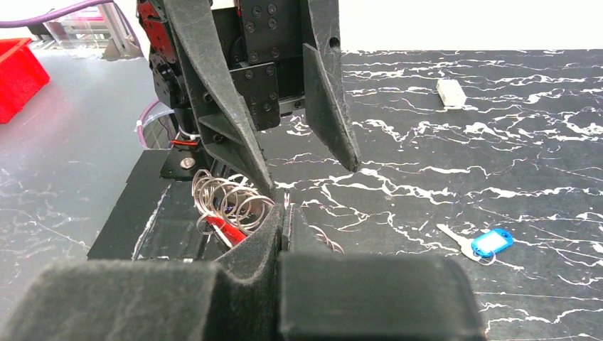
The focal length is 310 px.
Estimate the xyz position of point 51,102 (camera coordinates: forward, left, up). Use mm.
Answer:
(549, 451, 128)

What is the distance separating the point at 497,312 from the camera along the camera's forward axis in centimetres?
27.7

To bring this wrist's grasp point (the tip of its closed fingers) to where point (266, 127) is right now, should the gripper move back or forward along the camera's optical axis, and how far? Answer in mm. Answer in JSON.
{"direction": "forward", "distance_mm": 81}

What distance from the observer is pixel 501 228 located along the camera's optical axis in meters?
0.336

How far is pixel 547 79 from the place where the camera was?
0.540 meters

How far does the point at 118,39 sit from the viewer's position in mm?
657

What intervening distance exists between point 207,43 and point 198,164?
27.4 centimetres

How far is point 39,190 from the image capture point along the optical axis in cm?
40.0

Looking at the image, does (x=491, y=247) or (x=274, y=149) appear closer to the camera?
(x=491, y=247)

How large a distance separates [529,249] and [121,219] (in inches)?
17.79

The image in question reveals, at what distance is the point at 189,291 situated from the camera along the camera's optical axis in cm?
3.3

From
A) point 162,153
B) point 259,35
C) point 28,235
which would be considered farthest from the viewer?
point 162,153

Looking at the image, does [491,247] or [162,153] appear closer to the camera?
[491,247]

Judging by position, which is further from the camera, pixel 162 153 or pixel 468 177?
pixel 162 153

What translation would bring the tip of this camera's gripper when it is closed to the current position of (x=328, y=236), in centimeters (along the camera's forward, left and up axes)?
(18.7, -3.6, -5.1)

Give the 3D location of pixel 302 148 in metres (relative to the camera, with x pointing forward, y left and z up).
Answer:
(0.436, -0.001, 0.035)

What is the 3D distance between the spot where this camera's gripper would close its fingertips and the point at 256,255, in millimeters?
67

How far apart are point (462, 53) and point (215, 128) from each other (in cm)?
60.9

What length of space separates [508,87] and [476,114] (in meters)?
0.109

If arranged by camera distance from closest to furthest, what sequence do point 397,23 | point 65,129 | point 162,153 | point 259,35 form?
1. point 259,35
2. point 162,153
3. point 65,129
4. point 397,23

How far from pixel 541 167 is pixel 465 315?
0.471 m

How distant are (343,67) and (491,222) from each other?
39.4 cm

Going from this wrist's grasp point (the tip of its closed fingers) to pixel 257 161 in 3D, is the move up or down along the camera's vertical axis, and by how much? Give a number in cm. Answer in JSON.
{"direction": "up", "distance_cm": 2.4}

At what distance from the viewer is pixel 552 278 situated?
0.296 metres

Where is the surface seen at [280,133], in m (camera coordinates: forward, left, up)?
(0.461, 0.032, 0.059)

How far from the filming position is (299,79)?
22.0 centimetres

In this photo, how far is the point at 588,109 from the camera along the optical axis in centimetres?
47.8
